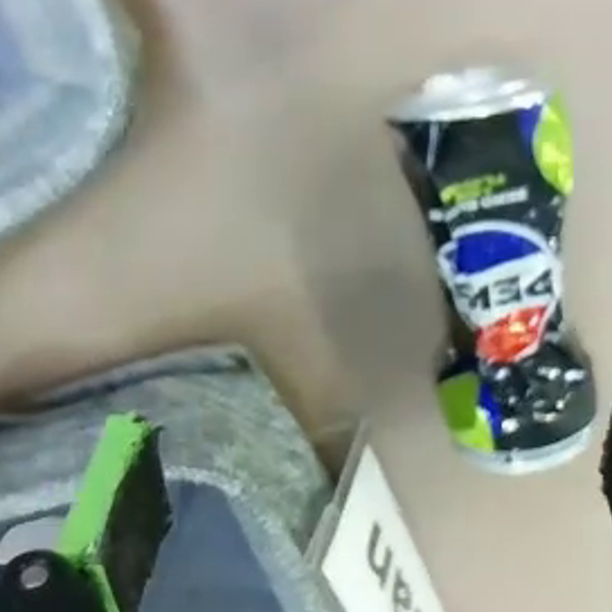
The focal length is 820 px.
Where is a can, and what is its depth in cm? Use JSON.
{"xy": [484, 142], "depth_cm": 24.0}
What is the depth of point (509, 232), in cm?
25.5
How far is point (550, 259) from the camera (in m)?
0.261
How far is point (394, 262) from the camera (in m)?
0.302
